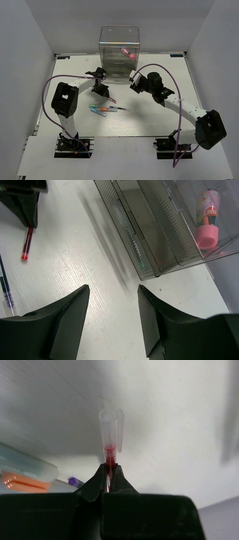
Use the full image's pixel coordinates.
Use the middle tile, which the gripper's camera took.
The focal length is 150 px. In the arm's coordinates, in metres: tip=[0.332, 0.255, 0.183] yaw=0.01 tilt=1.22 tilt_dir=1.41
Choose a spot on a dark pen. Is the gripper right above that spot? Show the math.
Dark pen: pixel (5, 287)
Where the gripper would land: (81, 301)
Gap right in the image ≈ -0.130 m
Gap up in the image ≈ 0.017 m
Image right, in the arm's axes = (cos(yaw), sin(yaw)) = (cos(0.01), sin(0.01)) = (1.000, 0.010)
Image up, in the arm's axes = (-sin(yaw), cos(yaw)) = (-0.010, 1.000)
Move = gap right × image right + gap up × image up = -0.130 × (1.000, 0.010) + 0.017 × (-0.010, 1.000) = (-0.130, 0.016) m
New position = tip + move = (0.332, 0.255) + (-0.130, 0.016) = (0.202, 0.271) m
Distance to move = √((-0.130)² + 0.016²) = 0.131 m
Lined up (within 0.02 m)? 0.131 ≥ 0.02, so no
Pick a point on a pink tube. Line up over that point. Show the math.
Pink tube: pixel (207, 221)
Where the gripper would land: (81, 301)
Gap right in the image ≈ 0.207 m
Gap up in the image ≈ 0.154 m
Image right, in the arm's axes = (cos(yaw), sin(yaw)) = (cos(0.01), sin(0.01)) = (1.000, 0.010)
Image up, in the arm's axes = (-sin(yaw), cos(yaw)) = (-0.010, 1.000)
Move = gap right × image right + gap up × image up = 0.207 × (1.000, 0.010) + 0.154 × (-0.010, 1.000) = (0.205, 0.156) m
New position = tip + move = (0.332, 0.255) + (0.205, 0.156) = (0.537, 0.411) m
Distance to move = √(0.205² + 0.156²) = 0.258 m
Already lined up (within 0.02 m)? 0.258 ≥ 0.02, so no
